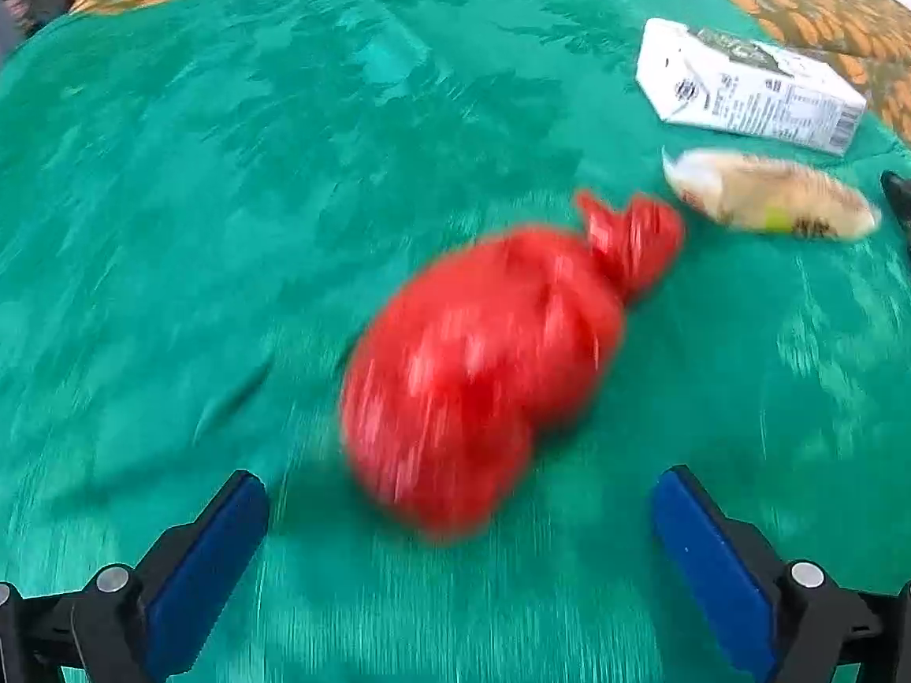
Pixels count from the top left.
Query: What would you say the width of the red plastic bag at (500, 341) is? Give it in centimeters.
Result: 4.7
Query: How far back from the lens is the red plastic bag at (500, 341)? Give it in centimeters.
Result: 9.7
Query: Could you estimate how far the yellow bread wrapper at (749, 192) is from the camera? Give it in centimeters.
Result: 14.1
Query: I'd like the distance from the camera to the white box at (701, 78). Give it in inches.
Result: 6.7
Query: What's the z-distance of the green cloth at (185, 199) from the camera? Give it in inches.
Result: 6.6
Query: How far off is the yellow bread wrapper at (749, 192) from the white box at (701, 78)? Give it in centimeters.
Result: 7.0
